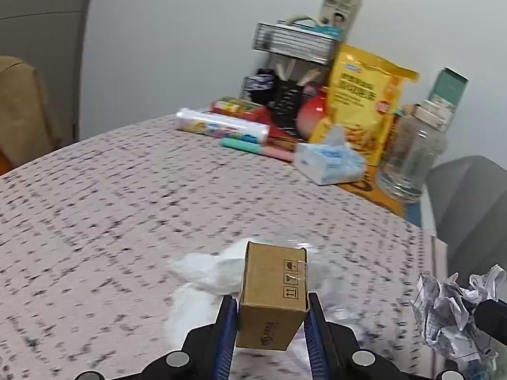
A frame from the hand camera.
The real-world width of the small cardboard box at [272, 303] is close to 2.5cm.
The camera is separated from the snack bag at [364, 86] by 64.7cm.
